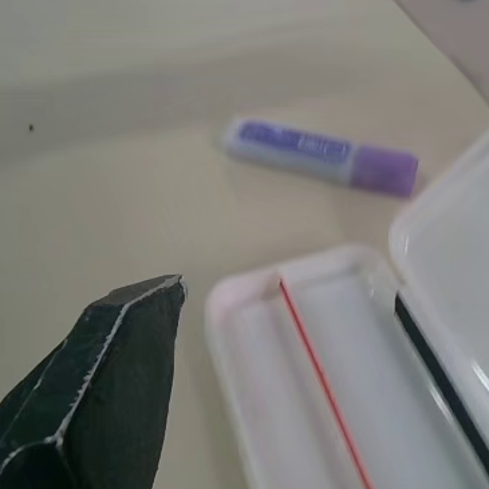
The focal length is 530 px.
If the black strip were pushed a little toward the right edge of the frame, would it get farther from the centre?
yes

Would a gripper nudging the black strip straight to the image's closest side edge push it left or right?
right

